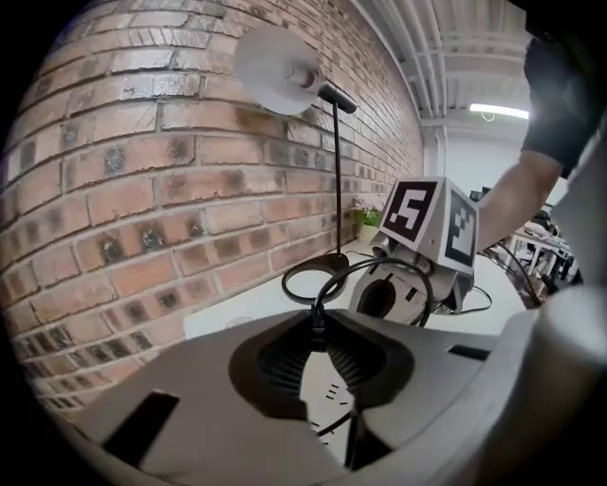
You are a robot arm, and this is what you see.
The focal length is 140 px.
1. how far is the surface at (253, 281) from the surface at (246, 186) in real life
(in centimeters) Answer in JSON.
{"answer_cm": 20.3}
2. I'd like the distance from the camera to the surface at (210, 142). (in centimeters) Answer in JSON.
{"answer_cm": 18.0}
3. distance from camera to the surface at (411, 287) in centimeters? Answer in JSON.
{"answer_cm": 11.1}
